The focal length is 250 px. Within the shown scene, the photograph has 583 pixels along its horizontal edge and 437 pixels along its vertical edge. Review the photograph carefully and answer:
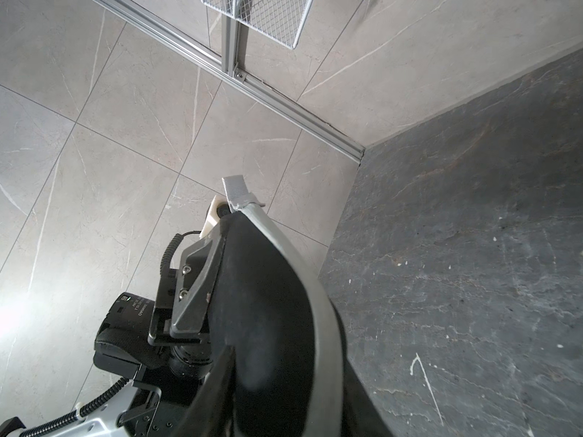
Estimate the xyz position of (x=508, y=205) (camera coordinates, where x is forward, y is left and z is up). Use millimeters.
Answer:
(280, -245, 13)

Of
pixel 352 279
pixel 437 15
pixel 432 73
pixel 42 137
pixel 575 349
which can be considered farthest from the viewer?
pixel 42 137

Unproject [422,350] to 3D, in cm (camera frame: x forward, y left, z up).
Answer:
(30.4, -16.1, -15.2)

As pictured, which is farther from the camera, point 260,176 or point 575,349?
point 260,176

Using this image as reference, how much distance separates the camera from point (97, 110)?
0.58 m

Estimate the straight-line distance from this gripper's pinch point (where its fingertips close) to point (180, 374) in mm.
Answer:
209

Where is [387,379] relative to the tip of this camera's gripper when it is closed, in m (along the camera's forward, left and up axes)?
(0.236, -0.130, -0.152)

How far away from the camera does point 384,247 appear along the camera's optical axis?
1.460 ft

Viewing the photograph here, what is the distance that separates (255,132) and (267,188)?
5.83 inches

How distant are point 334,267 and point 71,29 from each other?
0.80 meters

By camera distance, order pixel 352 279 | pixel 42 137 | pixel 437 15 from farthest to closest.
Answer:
pixel 42 137 > pixel 352 279 > pixel 437 15

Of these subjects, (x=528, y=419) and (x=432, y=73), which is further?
(x=432, y=73)

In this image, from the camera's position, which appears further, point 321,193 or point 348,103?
point 321,193

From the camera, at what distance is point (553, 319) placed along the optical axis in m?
0.21

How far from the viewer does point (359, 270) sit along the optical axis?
1.591 ft

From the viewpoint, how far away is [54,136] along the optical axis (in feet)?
1.81

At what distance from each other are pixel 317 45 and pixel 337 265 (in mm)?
427

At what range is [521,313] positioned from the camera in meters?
0.23

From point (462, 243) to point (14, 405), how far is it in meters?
0.92

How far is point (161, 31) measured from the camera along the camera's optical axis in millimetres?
598

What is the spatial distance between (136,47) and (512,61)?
0.76 metres

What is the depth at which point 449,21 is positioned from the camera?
13.01 inches

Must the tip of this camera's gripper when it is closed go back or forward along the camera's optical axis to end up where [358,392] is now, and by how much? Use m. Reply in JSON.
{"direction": "back", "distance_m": 0.035}

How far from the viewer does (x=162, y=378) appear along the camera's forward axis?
243 mm

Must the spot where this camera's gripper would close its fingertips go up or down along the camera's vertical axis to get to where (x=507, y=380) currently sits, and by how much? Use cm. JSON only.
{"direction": "down", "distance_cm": 8.4}

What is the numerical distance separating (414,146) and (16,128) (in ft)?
2.80

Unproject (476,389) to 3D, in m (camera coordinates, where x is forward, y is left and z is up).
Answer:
(0.240, -0.179, -0.155)
